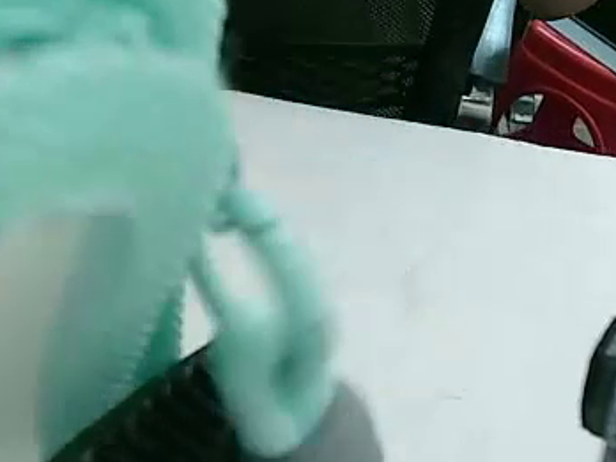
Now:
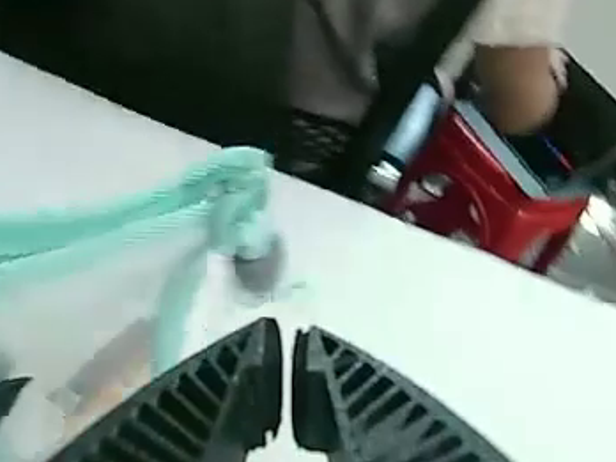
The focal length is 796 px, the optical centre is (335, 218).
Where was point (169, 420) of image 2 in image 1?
on the gripper
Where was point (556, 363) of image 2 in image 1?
out of view
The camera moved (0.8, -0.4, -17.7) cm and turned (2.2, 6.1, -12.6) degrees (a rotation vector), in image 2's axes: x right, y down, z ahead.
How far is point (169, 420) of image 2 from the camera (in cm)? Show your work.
In image 1: it moves with the camera, so can't triangulate
Depth by eye ≈ 10.4 cm
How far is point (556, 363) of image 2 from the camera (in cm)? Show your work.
In image 1: out of view, so can't triangulate
Depth by eye ≈ 53.3 cm
